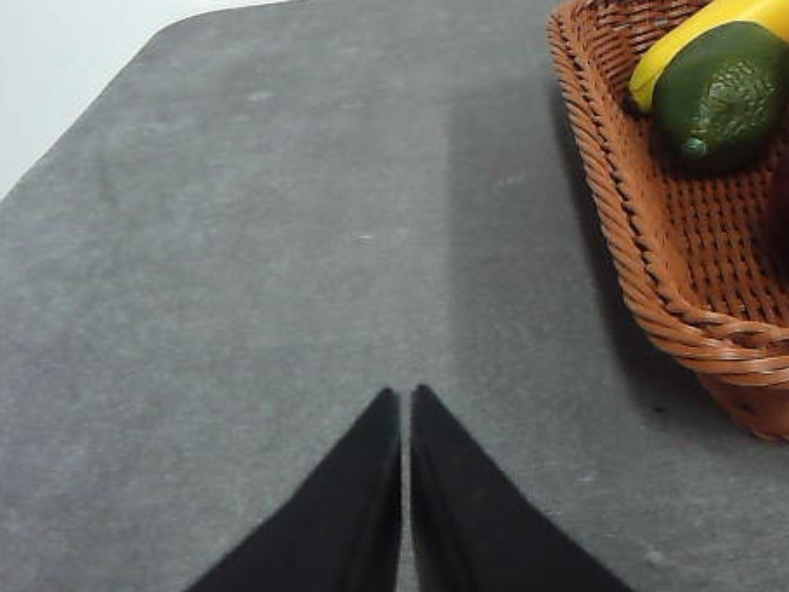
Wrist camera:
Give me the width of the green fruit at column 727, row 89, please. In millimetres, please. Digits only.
53
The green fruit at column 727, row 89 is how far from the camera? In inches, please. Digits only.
12.9
